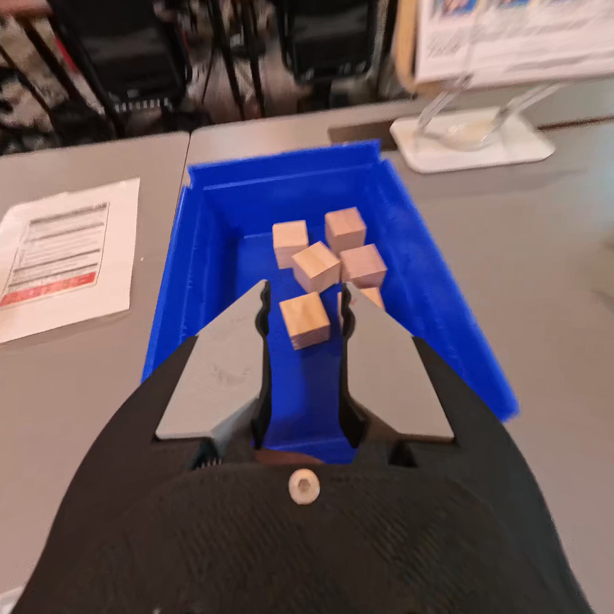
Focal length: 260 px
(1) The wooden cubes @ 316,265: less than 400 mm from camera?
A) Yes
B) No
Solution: A)
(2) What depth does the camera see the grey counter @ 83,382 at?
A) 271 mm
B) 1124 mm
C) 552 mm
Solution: A)
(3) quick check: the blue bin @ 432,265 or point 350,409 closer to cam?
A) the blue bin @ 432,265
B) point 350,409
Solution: B)
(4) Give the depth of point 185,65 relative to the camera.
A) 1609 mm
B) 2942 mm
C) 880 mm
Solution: A)
